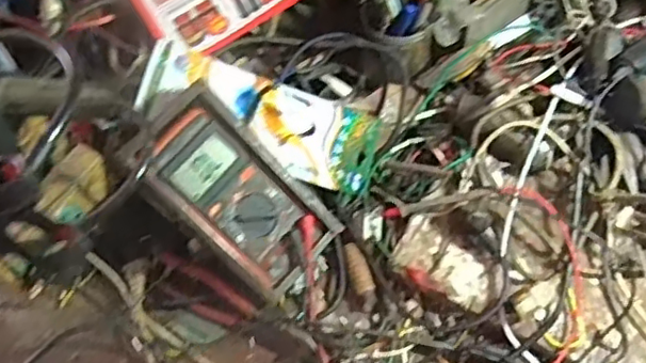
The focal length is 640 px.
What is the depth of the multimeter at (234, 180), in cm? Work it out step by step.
Edges: (162, 109), (314, 260)
True size ≈ 20.7 cm
Size in pixels = √((314 - 162)² + (260 - 109)²) = 214 px
Distance from the camera = focal length × true size / size in pixels = 640 × 20.7 / 214 = 61.9 cm
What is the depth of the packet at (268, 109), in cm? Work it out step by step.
Edges: (142, 74), (373, 163)
True size ≈ 25.2 cm
Size in pixels = √((373 - 142)² + (163 - 74)²) = 248 px
Distance from the camera = focal length × true size / size in pixels = 640 × 25.2 / 248 = 65.0 cm
